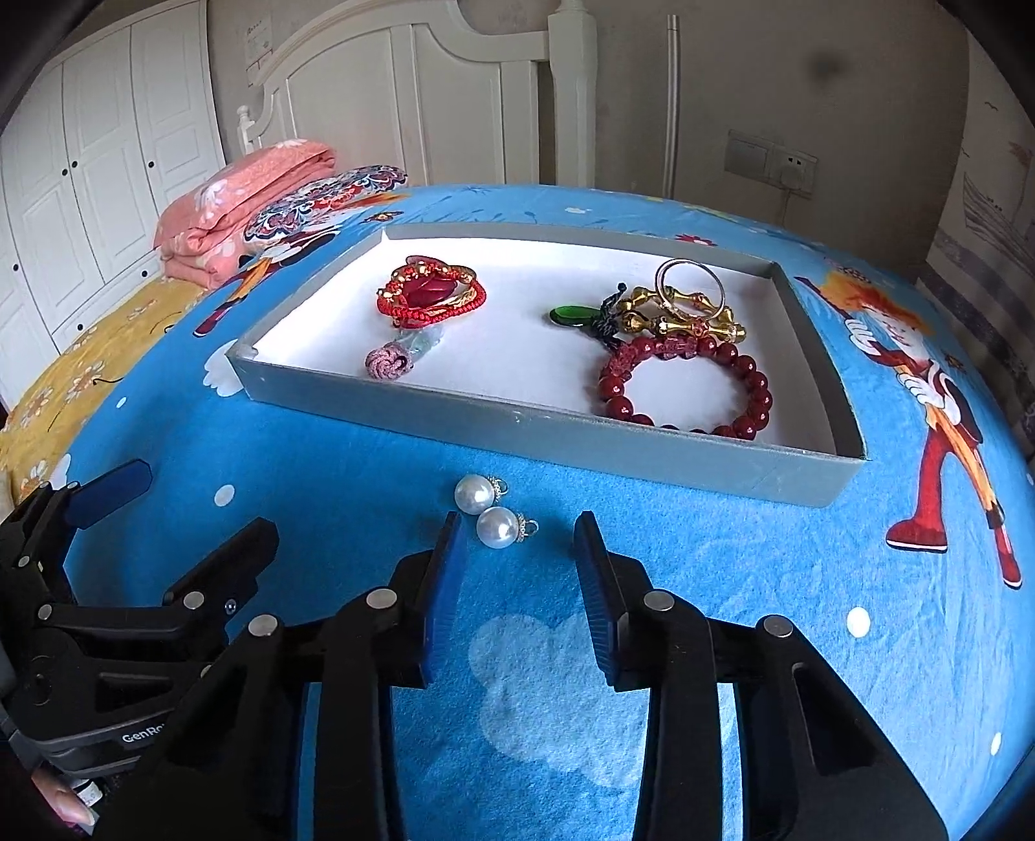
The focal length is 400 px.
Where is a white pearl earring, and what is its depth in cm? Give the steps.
Pixel: (497, 526)
Edges: (477, 535), (524, 517)
Apparent size = √((524 - 477)² + (535 - 517)²) = 50 px
True size ≈ 1.7 cm
Distance = focal length · true size / apparent size = 400 · 1.7 / 50 = 13.6 cm
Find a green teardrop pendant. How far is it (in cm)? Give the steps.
Pixel: (569, 316)
Edges: (549, 316), (597, 316)
Apparent size = 597 - 549 = 48 px
True size ≈ 2.6 cm
Distance = focal length · true size / apparent size = 400 · 2.6 / 48 = 21.7 cm
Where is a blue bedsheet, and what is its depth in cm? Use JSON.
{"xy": [519, 742], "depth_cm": 8.7}
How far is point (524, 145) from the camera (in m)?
0.701
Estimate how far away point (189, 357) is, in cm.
23.7
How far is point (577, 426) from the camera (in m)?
0.130
